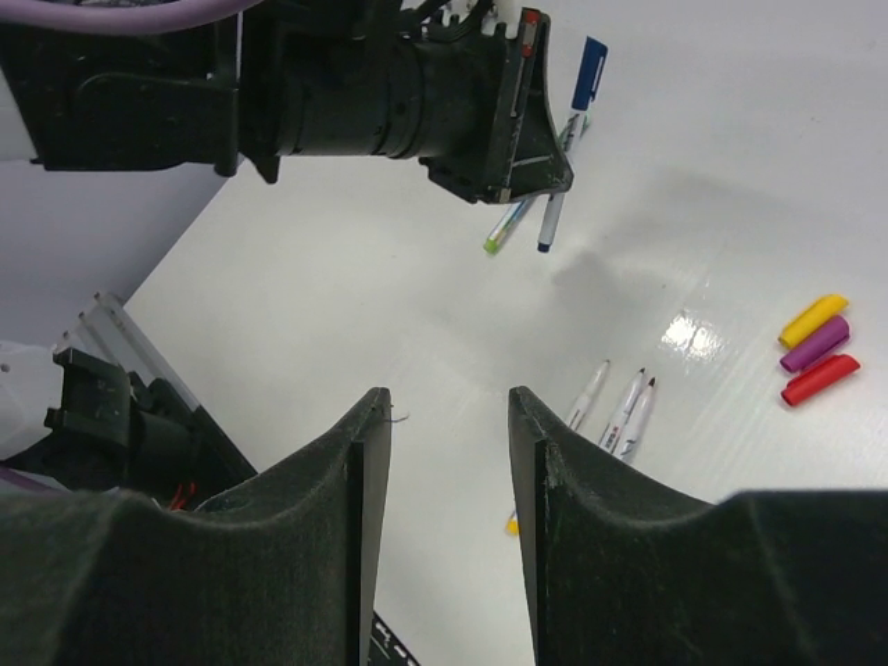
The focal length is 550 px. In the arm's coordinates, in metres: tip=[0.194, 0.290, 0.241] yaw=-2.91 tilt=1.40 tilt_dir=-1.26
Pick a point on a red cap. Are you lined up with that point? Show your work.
Red cap: pixel (840, 366)
Where the gripper would land if lowered vertically: (605, 526)
Error right in the image ≈ 0.144 m
Error up in the image ≈ 0.074 m
Image right, in the arm's axes = (cos(yaw), sin(yaw)) = (cos(-2.91), sin(-2.91)) = (-0.973, -0.230)
Image up, in the arm's axes = (-sin(yaw), cos(yaw)) = (0.230, -0.973)
Move = error right · image right + error up · image up = 0.144 · (-0.973, -0.230) + 0.074 · (0.230, -0.973) = (-0.123, -0.105) m
Goal = tip + move = (0.194, 0.290) + (-0.123, -0.105) = (0.071, 0.185) m
Distance to move = √((-0.123)² + (-0.105)²) = 0.162 m
Lined up (within 0.02 m)? 0.162 ≥ 0.02, so no
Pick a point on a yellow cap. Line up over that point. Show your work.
Yellow cap: pixel (824, 308)
Where the gripper would land if lowered vertically: (605, 526)
Error right in the image ≈ 0.146 m
Error up in the image ≈ 0.111 m
Image right, in the arm's axes = (cos(yaw), sin(yaw)) = (cos(-2.91), sin(-2.91)) = (-0.973, -0.230)
Image up, in the arm's axes = (-sin(yaw), cos(yaw)) = (0.230, -0.973)
Move = error right · image right + error up · image up = 0.146 · (-0.973, -0.230) + 0.111 · (0.230, -0.973) = (-0.117, -0.142) m
Goal = tip + move = (0.194, 0.290) + (-0.117, -0.142) = (0.077, 0.148) m
Distance to move = √((-0.117)² + (-0.142)²) = 0.184 m
Lined up already (within 0.02 m)? 0.184 ≥ 0.02, so no
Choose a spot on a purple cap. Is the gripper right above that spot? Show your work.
Purple cap: pixel (834, 333)
Where the gripper would land if lowered vertically: (605, 526)
Error right in the image ≈ 0.147 m
Error up in the image ≈ 0.095 m
Image right, in the arm's axes = (cos(yaw), sin(yaw)) = (cos(-2.91), sin(-2.91)) = (-0.973, -0.230)
Image up, in the arm's axes = (-sin(yaw), cos(yaw)) = (0.230, -0.973)
Move = error right · image right + error up · image up = 0.147 · (-0.973, -0.230) + 0.095 · (0.230, -0.973) = (-0.121, -0.126) m
Goal = tip + move = (0.194, 0.290) + (-0.121, -0.126) = (0.073, 0.164) m
Distance to move = √((-0.121)² + (-0.126)²) = 0.175 m
Lined up (within 0.02 m)? 0.175 ≥ 0.02, so no
